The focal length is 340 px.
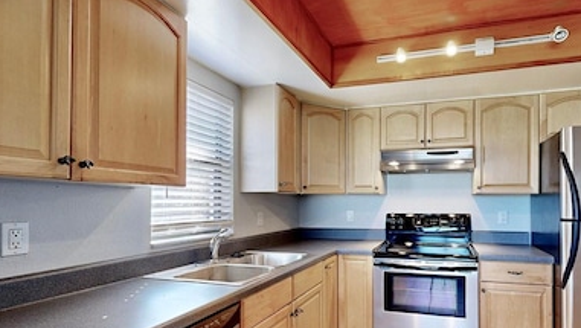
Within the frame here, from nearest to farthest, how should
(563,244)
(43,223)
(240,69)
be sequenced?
(43,223)
(563,244)
(240,69)

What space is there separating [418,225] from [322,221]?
95cm

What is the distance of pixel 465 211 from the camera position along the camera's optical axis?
8.90 feet

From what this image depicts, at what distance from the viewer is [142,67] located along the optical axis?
1.54 metres

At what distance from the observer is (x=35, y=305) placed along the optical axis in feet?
4.42

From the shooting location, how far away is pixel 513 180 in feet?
7.74

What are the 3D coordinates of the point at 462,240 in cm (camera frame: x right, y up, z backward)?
(148, -65, -260)

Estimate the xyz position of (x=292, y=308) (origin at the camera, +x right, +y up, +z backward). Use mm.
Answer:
(26, -818, -1852)

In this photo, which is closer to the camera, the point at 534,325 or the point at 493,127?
the point at 534,325

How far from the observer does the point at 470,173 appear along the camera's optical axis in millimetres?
2718

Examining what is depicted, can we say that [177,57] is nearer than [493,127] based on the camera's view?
Yes

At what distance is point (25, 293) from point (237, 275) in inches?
38.2

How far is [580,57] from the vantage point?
178 cm

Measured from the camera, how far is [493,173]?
2.44m

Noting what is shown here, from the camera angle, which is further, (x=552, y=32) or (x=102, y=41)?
(x=552, y=32)

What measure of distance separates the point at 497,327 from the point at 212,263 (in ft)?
6.36

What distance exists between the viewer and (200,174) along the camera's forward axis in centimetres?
234

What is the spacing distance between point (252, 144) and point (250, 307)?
140 cm

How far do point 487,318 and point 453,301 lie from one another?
251 millimetres

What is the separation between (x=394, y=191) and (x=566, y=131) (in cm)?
148

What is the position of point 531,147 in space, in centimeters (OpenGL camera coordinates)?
(186, 13, -231)

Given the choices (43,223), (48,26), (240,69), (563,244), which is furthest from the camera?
(240,69)

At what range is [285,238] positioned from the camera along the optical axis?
10.0 ft
